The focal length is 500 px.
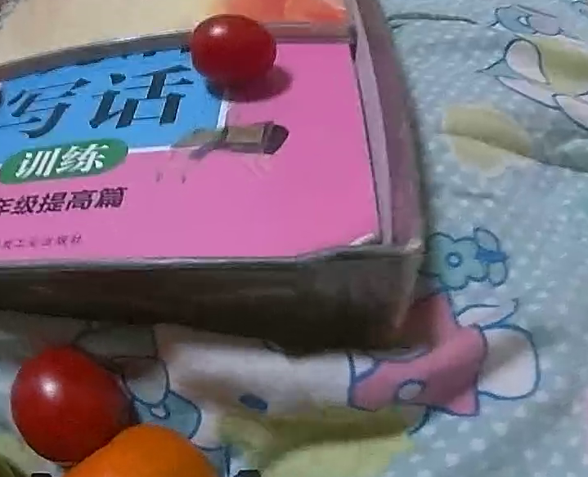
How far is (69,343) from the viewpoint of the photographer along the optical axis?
114 millimetres

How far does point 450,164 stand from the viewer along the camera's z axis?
161mm

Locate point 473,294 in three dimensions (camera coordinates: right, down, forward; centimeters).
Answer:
(5.1, 1.3, 13.5)

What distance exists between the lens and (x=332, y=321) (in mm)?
112

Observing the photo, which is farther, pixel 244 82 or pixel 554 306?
pixel 244 82

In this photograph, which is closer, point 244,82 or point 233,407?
point 233,407

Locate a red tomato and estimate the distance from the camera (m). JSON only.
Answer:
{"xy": [69, 404], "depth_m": 0.101}

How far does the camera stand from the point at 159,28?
208 mm

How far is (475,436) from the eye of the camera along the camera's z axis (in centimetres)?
10.6

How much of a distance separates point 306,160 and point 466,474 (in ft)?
0.33

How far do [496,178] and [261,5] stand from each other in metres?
0.13

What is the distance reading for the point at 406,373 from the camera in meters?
0.11

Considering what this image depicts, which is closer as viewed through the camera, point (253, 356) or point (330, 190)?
point (253, 356)

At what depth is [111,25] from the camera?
21.6 centimetres

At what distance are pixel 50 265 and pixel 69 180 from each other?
68 millimetres

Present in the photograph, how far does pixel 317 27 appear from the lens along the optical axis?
0.20 meters

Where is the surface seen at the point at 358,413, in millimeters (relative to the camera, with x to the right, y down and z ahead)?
(16, 39, 111)

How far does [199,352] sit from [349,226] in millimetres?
54
